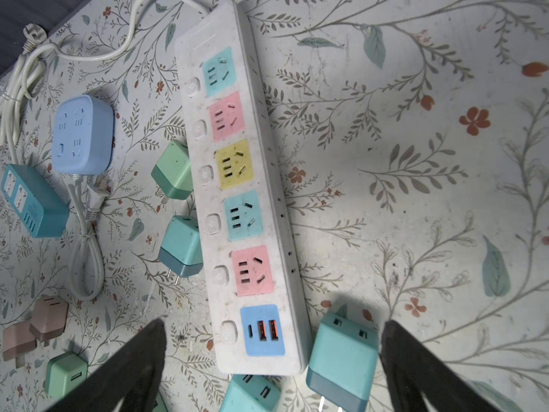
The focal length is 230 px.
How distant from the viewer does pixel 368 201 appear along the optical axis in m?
0.18

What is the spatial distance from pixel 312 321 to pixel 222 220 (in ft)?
0.36

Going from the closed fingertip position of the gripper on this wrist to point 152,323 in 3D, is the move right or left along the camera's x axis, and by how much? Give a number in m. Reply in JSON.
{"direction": "left", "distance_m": 0.046}

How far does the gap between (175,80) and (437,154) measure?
282 mm

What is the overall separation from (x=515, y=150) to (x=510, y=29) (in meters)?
0.07

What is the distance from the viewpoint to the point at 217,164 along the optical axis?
0.672ft

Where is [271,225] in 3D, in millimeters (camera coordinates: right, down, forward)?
(-2, 14, 179)

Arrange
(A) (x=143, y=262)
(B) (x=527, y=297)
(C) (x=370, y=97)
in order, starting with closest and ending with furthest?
1. (B) (x=527, y=297)
2. (C) (x=370, y=97)
3. (A) (x=143, y=262)

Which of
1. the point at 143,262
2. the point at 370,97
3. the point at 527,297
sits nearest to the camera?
the point at 527,297

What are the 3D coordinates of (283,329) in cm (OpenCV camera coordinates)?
(0.6, 8.5, 17.1)

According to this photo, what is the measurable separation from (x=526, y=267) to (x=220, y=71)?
10.25 inches

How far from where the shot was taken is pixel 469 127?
15.4 centimetres

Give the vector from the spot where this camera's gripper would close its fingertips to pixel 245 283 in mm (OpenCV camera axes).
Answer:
(-22, 9, 91)

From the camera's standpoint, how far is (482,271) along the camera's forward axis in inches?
5.84

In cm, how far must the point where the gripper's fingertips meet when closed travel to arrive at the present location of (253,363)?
10.7

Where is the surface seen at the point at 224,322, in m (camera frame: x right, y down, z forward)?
(-0.041, 0.089, 0.191)

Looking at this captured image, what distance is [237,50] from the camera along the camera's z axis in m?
0.20

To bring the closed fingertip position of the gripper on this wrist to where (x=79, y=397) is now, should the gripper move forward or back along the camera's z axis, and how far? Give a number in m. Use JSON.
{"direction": "back", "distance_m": 0.036}

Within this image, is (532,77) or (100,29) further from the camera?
(100,29)

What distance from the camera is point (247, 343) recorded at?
18.3 cm

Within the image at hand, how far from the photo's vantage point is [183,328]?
0.25 meters

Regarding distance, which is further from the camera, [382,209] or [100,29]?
[100,29]

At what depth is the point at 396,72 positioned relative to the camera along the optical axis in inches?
6.84

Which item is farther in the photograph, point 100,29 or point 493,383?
point 100,29

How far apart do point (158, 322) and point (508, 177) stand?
208 millimetres

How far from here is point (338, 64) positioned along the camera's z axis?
193 millimetres

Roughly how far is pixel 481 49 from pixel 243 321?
0.25 m
